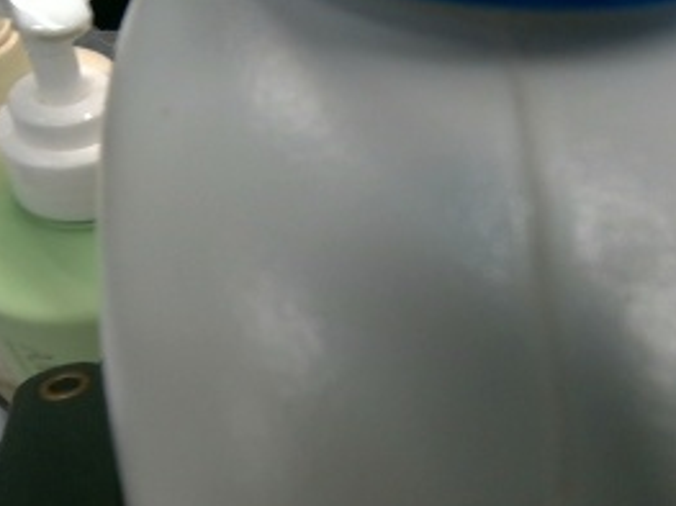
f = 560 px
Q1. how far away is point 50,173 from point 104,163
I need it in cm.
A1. 2.2 cm

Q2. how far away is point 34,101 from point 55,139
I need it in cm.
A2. 1.0 cm

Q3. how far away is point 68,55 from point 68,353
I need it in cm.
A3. 6.8 cm

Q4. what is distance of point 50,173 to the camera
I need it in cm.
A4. 12.3 cm

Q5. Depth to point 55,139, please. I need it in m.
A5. 0.122 m

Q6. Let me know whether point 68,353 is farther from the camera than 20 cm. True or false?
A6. false

